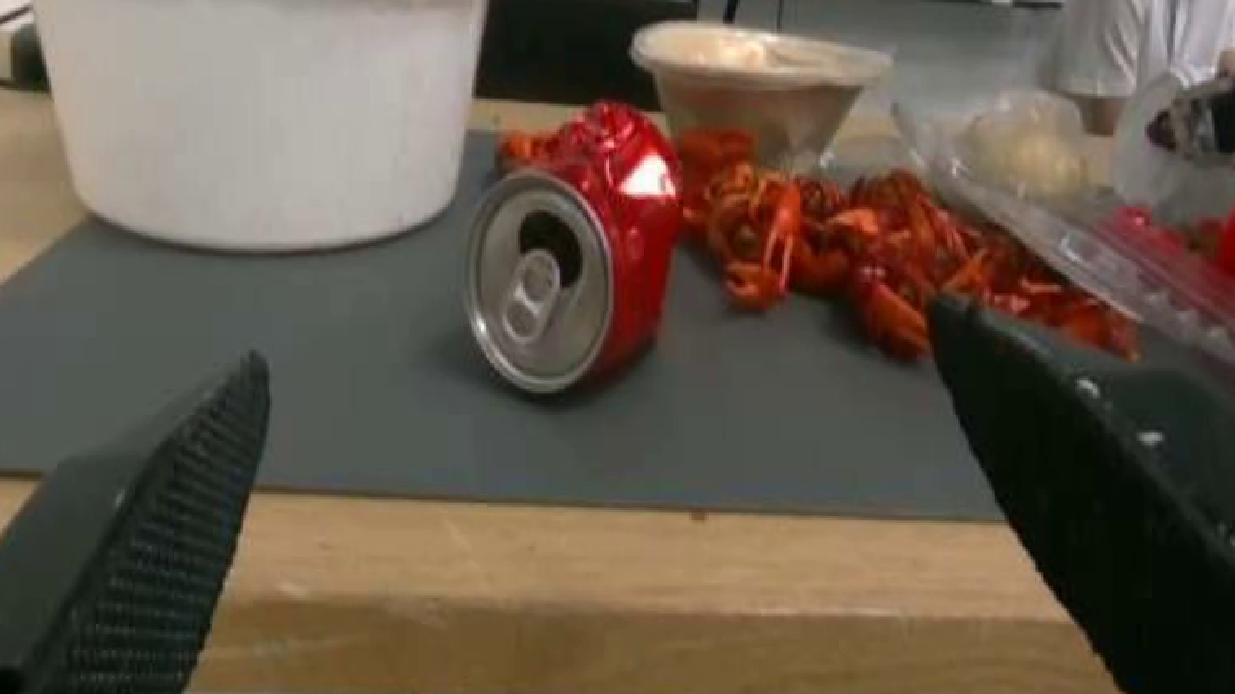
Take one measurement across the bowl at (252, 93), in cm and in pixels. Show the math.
Real span ≈ 17.8 cm
Edges: (51, 75), (467, 114)
Span in the image = √((467 − 51)² + (114 − 75)²) = 418 px
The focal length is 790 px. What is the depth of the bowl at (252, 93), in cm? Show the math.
Depth = focal length × real span / span in the image = 790 × 17.8 / 418 = 33.6 cm
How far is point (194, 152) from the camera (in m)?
0.316
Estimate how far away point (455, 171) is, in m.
0.402
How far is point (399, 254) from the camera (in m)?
0.355
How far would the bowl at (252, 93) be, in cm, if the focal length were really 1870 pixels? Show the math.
Depth = focal length × real span / span in the image = 1870 × 17.8 / 418 = 79.6 cm
